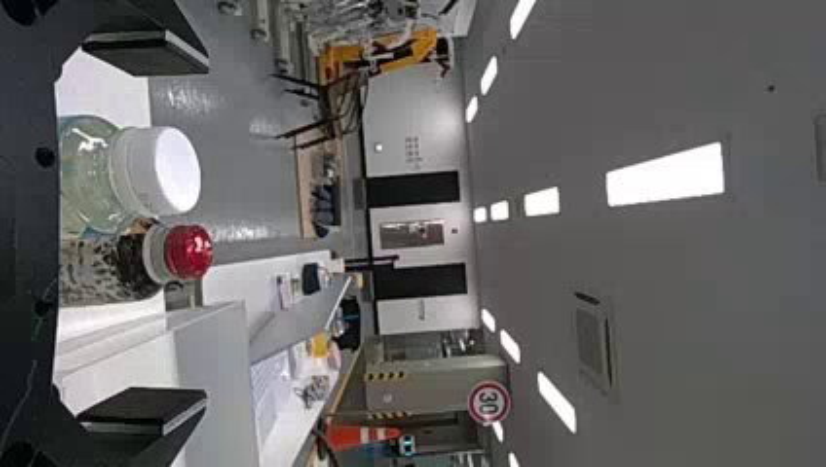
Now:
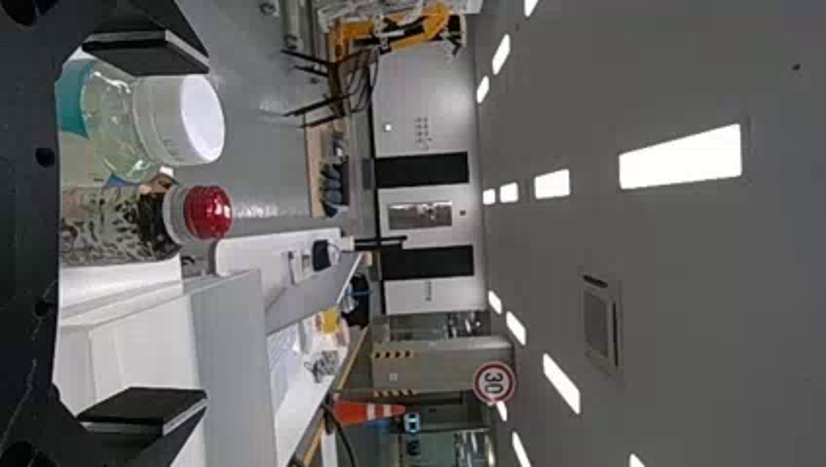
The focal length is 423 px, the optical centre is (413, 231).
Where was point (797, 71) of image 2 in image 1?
[772, 92]
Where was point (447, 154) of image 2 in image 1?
[437, 173]
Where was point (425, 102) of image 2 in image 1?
[415, 122]
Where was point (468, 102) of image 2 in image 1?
[458, 122]
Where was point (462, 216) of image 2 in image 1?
[454, 235]
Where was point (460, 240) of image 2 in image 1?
[453, 258]
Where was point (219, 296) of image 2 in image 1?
[203, 328]
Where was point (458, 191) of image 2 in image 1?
[450, 209]
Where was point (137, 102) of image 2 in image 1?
[112, 157]
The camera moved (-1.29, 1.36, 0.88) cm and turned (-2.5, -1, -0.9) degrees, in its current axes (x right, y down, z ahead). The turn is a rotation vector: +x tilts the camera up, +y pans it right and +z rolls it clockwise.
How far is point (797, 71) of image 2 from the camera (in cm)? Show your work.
Same point in image 1: (772, 92)
Lens distortion: small
Corrected for the turn = (772, 92) rotated by (2.5, 1, 0.9) degrees = (793, 75)
Disparity in x = 793 − 797 = -4 px, too small to triangulate
Estimated depth ≈ 157.9 cm
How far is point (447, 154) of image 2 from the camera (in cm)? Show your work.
Same point in image 1: (437, 173)
Lens distortion: small
Corrected for the turn = (437, 173) rotated by (2.5, 1, 0.9) degrees = (446, 154)
Disparity in x = 446 − 447 = -1 px, too small to triangulate
Estimated depth ≈ 786.8 cm
